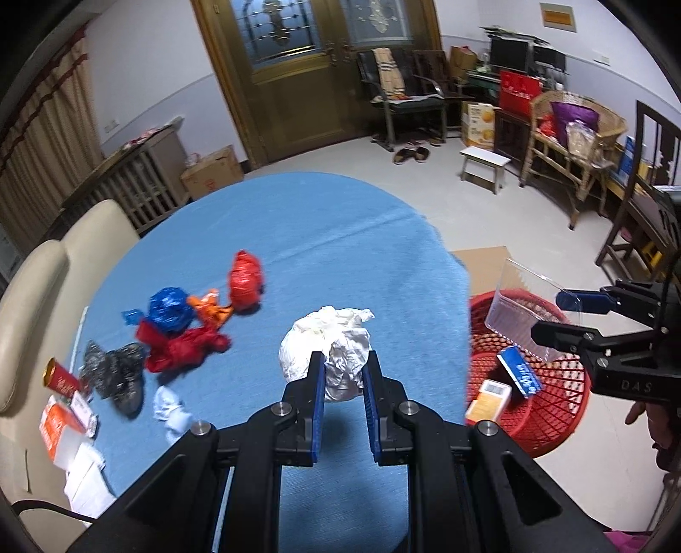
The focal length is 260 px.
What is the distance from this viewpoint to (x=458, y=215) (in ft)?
4.18

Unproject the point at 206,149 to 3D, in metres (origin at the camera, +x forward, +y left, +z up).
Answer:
(1.955, 1.246, 1.344)

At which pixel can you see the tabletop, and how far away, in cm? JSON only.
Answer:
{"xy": [323, 238], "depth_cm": 39.3}

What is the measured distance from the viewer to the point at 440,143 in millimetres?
1922

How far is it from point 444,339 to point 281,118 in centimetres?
251.5

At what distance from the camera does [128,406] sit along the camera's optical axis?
9.33 inches

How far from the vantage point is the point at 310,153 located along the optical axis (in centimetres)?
225.8

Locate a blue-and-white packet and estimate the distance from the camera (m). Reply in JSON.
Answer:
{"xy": [519, 370], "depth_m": 0.308}

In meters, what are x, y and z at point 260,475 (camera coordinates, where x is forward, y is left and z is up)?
(0.049, 0.019, -0.043)

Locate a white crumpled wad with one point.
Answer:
[330, 345]

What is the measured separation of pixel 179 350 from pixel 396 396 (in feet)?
0.92

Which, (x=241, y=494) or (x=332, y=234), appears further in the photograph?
(x=332, y=234)

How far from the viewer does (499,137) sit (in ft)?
4.74

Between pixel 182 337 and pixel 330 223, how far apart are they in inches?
11.03

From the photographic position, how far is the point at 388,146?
1916 mm

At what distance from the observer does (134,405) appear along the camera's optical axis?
0.24 m

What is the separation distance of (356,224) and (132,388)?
0.41 m

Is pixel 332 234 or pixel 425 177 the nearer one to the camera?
pixel 332 234

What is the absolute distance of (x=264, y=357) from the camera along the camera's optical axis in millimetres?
283
